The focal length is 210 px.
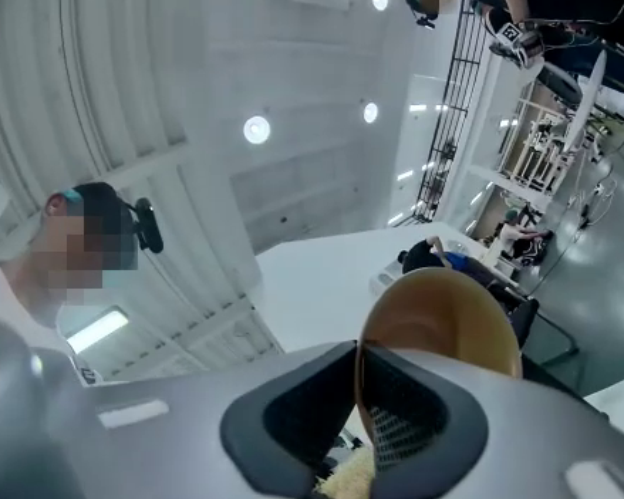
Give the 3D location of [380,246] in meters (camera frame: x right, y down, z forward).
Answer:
(1.304, -0.050, 3.996)

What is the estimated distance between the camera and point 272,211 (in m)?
6.406

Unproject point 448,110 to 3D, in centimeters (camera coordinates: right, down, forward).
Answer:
(378.6, -411.2, 469.9)

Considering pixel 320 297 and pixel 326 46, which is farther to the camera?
pixel 326 46

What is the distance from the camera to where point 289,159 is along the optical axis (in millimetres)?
5724

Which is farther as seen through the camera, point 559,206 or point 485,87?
point 485,87

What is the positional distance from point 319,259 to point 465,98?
19.095ft

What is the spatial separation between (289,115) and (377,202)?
4.996 meters

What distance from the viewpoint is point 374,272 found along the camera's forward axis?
3507 mm

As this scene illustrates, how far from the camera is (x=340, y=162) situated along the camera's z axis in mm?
6748

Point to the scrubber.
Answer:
(343, 491)

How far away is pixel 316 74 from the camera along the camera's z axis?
4572 millimetres

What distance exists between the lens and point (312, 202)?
704.3 cm

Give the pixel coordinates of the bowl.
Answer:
(452,314)

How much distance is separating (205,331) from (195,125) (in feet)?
7.887

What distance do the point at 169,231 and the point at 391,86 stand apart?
719.1 centimetres

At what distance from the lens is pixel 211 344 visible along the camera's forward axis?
3.139m

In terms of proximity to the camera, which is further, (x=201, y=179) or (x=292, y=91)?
(x=292, y=91)

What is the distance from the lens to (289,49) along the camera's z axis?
12.707 feet
